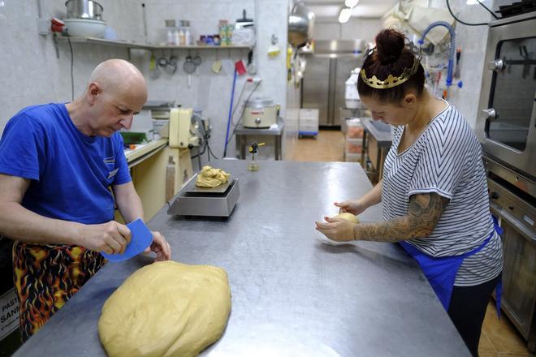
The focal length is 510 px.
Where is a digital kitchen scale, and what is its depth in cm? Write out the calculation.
Position in the image: (205, 200)
Endpoints: (170, 205), (239, 195)
Size in the image = sqrt((239 - 170)^2 + (205 - 195)^2) = 70 px
Real size: about 30.2 cm
Depth = focal length * real size / size in the image = 510 * 30.2 / 70 = 220.0 cm
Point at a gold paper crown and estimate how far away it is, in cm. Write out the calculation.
Position in the image: (391, 77)
Endpoints: (368, 85), (420, 60)
Size in the image = sqrt((420 - 368)^2 + (85 - 60)^2) = 58 px
Real size: about 19.4 cm
Depth = focal length * real size / size in the image = 510 * 19.4 / 58 = 170.6 cm
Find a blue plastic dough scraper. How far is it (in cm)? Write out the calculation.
Position in the image: (135, 242)
Endpoints: (114, 260), (147, 228)
Size in the image = sqrt((147 - 114)^2 + (260 - 228)^2) = 46 px
Real size: about 15.6 cm
Depth = focal length * real size / size in the image = 510 * 15.6 / 46 = 173.0 cm
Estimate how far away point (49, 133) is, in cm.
182.4
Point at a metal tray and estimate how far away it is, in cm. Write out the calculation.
Position in the image: (205, 190)
Endpoints: (184, 187), (228, 187)
Size in the image = 228 - 184 = 44 px
Real size: about 19.4 cm
Depth = focal length * real size / size in the image = 510 * 19.4 / 44 = 224.9 cm
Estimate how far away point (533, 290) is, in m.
2.572
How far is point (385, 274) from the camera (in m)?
1.776
